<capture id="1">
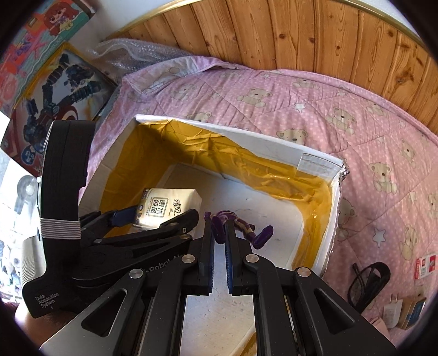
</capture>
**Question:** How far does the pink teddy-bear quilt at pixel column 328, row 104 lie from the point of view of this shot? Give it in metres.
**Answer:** 0.254 m.

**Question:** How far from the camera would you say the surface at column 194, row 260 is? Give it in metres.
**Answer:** 0.076 m.

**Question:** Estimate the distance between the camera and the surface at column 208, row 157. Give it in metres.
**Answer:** 0.200 m.

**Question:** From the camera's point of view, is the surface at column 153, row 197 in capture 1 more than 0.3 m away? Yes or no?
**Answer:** No.

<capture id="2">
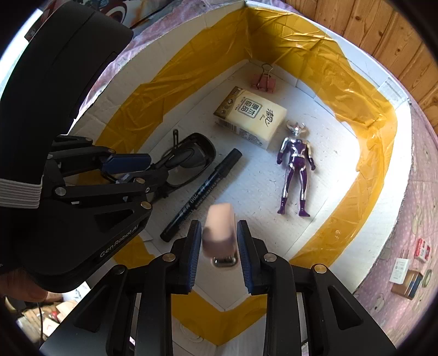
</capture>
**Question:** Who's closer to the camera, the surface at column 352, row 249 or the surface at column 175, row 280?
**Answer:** The surface at column 175, row 280.

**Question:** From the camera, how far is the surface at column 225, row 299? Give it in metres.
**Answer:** 0.167 m.

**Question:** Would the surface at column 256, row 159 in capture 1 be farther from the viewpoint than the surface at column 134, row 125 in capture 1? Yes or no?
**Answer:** No.

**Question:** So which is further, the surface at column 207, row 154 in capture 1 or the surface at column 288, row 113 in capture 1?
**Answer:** The surface at column 288, row 113 in capture 1.

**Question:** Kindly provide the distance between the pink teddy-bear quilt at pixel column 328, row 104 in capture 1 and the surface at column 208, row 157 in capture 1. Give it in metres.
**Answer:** 0.267 m.

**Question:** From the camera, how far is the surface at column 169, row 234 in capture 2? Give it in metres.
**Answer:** 0.188 m.

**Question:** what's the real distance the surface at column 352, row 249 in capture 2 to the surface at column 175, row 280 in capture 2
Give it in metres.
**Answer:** 0.219 m.

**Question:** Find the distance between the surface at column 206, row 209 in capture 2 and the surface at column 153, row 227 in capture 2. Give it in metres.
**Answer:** 0.073 m.

